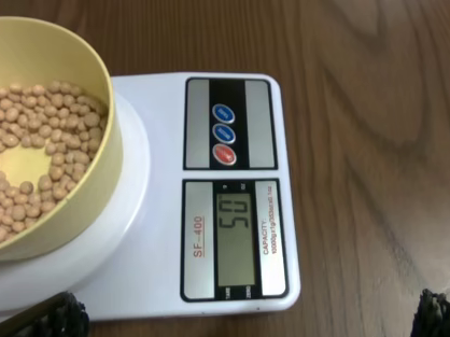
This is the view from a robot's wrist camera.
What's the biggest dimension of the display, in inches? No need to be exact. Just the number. 2
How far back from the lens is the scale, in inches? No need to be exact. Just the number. 7
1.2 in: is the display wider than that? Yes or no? no
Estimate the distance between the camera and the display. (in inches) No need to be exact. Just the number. 7
